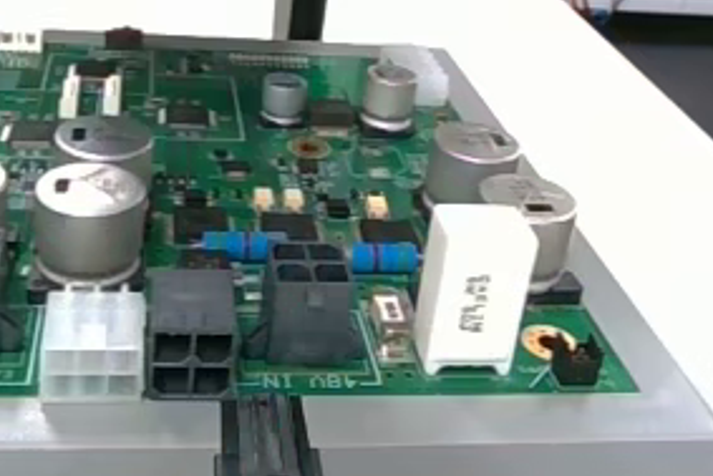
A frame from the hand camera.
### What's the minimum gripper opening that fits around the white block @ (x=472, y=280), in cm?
It measures about 1.7 cm.

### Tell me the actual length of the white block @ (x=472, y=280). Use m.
Roughly 0.027 m at its longest.

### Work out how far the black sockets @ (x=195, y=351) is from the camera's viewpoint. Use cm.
The black sockets @ (x=195, y=351) sits about 14.5 cm away.

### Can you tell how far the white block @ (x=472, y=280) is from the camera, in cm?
Close to 15.3 cm.

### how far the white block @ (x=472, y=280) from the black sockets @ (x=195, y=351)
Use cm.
Looks like 4.4 cm.

